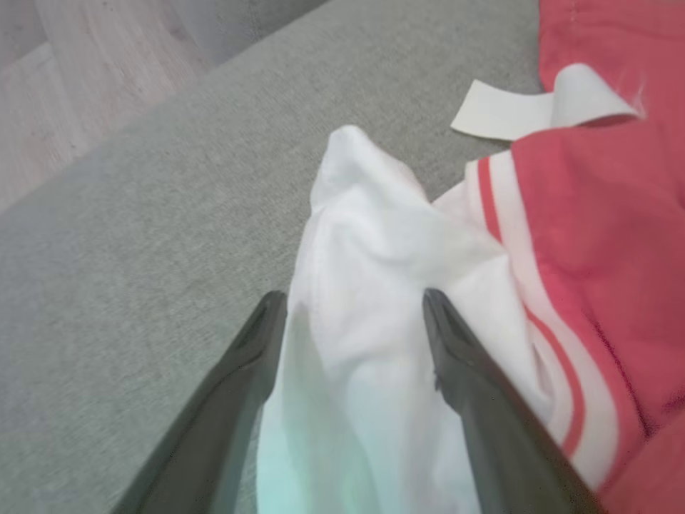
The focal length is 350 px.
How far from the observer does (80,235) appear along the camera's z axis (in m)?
0.160

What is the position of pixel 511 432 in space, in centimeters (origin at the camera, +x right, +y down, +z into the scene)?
(3.2, 3.3, 6.2)

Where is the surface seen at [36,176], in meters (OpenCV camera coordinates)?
(-0.571, -0.150, 0.655)

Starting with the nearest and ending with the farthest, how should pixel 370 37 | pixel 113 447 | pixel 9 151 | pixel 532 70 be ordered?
pixel 113 447
pixel 532 70
pixel 370 37
pixel 9 151

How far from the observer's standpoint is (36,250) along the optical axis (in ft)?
0.534

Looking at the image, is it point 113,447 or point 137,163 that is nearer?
point 113,447

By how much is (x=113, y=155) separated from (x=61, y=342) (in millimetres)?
90

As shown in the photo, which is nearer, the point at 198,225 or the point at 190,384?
the point at 190,384

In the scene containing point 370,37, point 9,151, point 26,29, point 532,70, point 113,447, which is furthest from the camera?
point 26,29

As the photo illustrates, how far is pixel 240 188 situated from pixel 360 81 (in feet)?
0.237

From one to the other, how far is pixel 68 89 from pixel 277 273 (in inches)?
33.18

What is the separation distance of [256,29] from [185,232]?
0.846 feet

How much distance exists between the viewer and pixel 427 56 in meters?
0.157

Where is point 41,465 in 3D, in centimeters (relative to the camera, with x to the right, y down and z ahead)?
(-11.6, 8.1, 12.9)

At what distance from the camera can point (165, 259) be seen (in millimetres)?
147

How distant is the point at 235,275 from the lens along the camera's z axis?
138mm

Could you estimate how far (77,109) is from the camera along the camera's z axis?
2.253ft

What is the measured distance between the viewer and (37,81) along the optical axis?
2.369 ft

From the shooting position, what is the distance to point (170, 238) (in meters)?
0.150

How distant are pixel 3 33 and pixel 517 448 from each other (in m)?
1.211

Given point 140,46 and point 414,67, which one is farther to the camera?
point 140,46

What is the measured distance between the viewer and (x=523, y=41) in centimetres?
15.2

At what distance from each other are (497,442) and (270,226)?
109 mm
